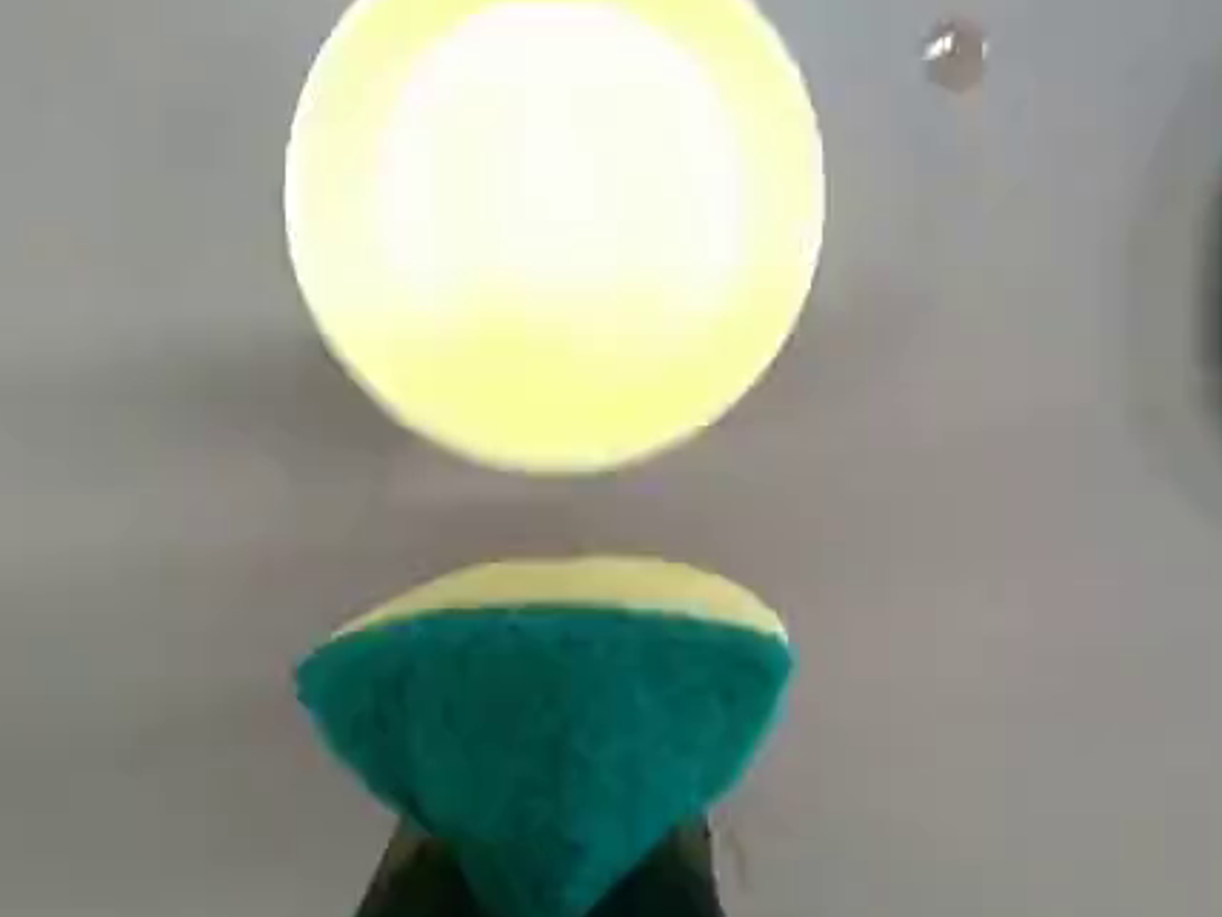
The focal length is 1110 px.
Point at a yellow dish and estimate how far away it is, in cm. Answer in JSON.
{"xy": [555, 187], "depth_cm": 28.1}
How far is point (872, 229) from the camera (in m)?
0.295
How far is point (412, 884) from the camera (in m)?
0.119
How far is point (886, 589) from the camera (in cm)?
32.4
